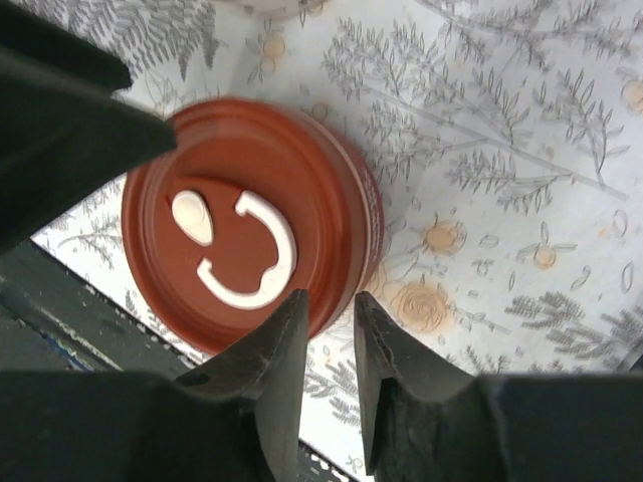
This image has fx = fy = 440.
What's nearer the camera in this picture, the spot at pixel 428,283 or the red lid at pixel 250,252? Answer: red lid at pixel 250,252
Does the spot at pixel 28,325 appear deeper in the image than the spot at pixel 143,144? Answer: yep
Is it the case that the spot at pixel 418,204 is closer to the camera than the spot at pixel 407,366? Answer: nope
